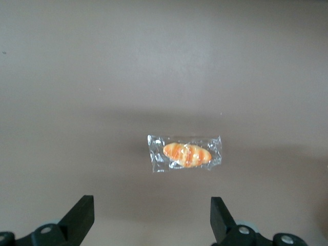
I need the approach-axis distance from the fingertips to the bread roll at (187, 154). Roughly is fine. Use a full sentence.
The remaining forward travel before the fingers are even with the bread roll at (187, 154) is 36 cm.
lateral offset of the bread roll at (187, 154) from the gripper fingers? Roughly is fine. Use a full sentence.
The arm's lateral step to align the jaws with the bread roll at (187, 154) is 7 cm to the right.
